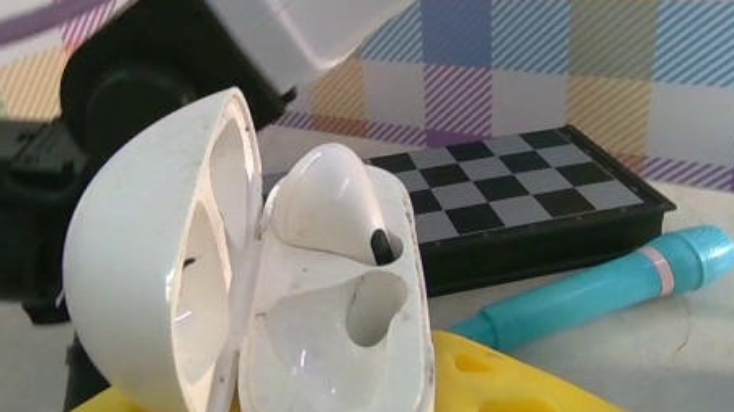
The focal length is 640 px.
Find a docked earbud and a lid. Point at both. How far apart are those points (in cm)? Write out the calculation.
Docked earbud: pixel (324, 203), depth ≈ 8.1 cm
Lid: pixel (161, 241), depth ≈ 6.0 cm
Difference in the image plane ≈ 1.5 cm
Depth difference = 8.1 - 6.0 = 2.1 cm
Distance = √(difference in the image plane² + depth difference²) = √(1.5² + 2.1²) = 2.6 cm
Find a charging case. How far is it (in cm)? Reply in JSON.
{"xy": [193, 306], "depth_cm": 6.8}
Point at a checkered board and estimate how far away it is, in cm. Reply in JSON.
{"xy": [528, 205], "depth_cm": 54.3}
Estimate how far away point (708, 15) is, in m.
0.631
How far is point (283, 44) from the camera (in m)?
0.202
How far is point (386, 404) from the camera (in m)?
0.061
